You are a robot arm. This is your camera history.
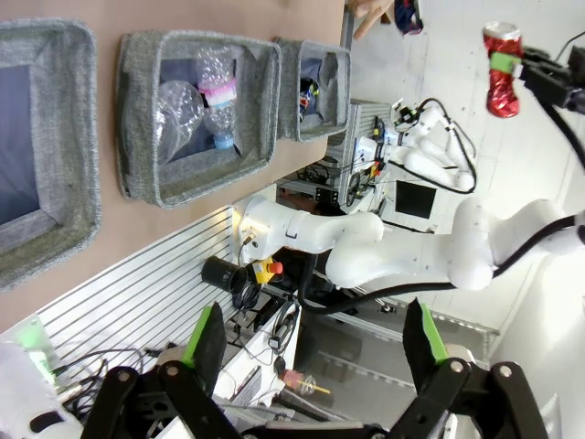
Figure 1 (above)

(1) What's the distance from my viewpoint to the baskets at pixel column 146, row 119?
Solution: It's roughly 334 millimeters from the lens.
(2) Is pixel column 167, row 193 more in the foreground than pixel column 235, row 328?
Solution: yes
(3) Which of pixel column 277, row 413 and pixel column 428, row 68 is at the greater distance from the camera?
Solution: Pixel column 428, row 68 sits farther back.
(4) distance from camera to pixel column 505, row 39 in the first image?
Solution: The depth is 290 millimeters.
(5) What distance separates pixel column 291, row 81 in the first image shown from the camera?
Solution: Close to 624 millimeters.
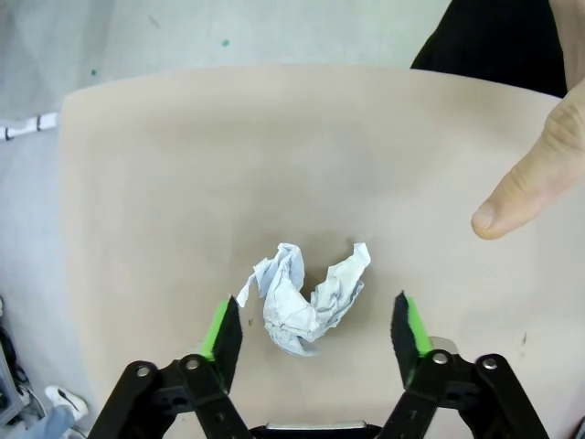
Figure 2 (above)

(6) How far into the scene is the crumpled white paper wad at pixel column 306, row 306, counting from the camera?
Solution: 142 millimeters.
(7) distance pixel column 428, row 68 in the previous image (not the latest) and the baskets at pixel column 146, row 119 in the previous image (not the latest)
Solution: roughly 3444 millimeters
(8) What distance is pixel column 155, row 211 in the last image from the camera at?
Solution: 181 millimeters from the camera.
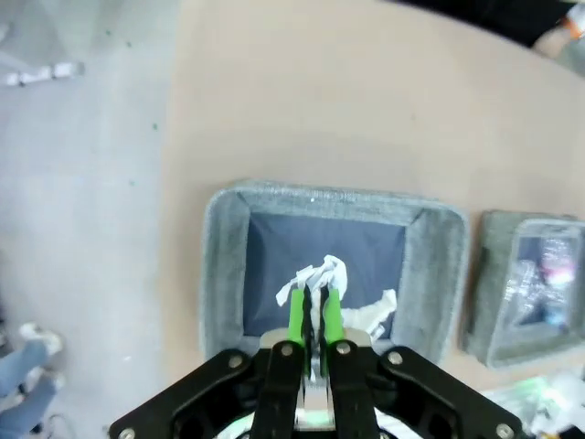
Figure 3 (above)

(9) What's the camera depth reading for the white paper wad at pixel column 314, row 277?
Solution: Depth: 155 millimeters.
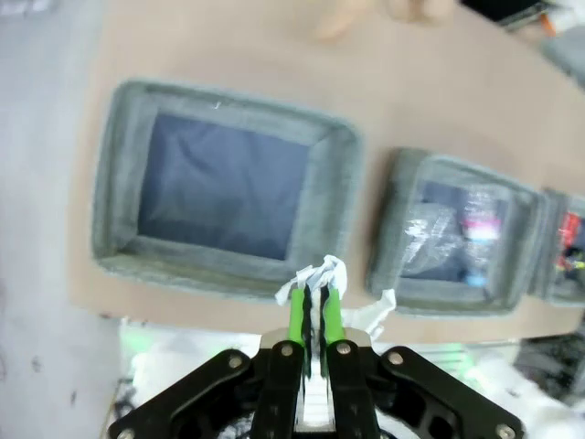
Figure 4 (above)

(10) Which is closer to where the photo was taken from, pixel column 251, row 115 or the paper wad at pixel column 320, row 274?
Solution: The paper wad at pixel column 320, row 274 is closer to the camera.
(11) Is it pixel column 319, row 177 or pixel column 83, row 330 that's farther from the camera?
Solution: It's pixel column 83, row 330.
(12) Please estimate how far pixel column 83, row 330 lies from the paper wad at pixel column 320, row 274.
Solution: Looks like 1595 millimeters.
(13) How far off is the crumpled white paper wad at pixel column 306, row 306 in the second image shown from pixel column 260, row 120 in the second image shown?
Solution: About 101 millimeters, straight-line.
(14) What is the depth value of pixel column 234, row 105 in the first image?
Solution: Somewhere near 564 millimeters.
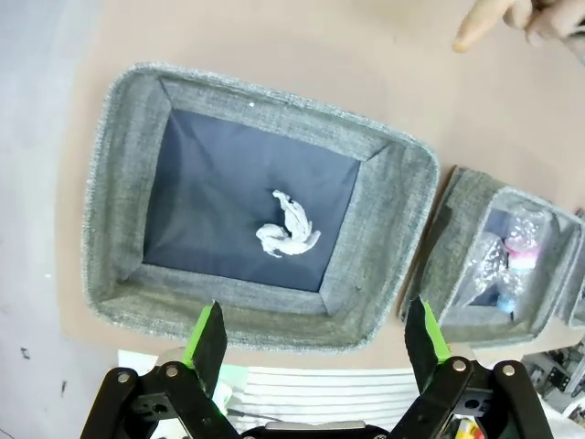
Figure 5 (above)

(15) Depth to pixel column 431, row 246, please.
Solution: The depth is 385 millimeters.
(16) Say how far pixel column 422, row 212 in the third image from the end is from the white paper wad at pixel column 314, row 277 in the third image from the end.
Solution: About 301 millimeters apart.
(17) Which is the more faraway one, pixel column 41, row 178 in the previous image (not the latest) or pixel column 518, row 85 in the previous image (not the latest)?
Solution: Pixel column 41, row 178 in the previous image (not the latest) is more distant.
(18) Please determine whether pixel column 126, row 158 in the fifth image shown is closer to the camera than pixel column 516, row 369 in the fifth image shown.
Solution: no
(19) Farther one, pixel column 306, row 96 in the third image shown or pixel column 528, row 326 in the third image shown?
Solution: Pixel column 528, row 326 in the third image shown is the farther one.
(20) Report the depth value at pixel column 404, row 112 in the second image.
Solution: Its depth is about 172 millimeters.
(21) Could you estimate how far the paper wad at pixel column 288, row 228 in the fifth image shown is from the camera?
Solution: I'd say 347 millimeters.
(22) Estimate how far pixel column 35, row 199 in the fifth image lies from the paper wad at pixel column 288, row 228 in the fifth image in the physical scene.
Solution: Best guess: 1197 millimeters.
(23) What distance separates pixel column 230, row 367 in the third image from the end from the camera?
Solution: 99 millimeters, roughly.
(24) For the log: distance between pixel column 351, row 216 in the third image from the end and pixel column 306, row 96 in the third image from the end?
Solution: Approximately 161 millimeters.
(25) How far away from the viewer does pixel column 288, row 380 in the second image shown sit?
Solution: Maybe 192 millimeters.
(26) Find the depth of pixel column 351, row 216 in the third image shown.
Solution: Roughly 407 millimeters.
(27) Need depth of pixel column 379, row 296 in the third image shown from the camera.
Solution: 426 millimeters or so.
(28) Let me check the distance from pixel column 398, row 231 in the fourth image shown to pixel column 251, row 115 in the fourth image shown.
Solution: They're about 236 millimeters apart.
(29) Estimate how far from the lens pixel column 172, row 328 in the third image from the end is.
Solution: The camera is 410 millimeters from pixel column 172, row 328 in the third image from the end.
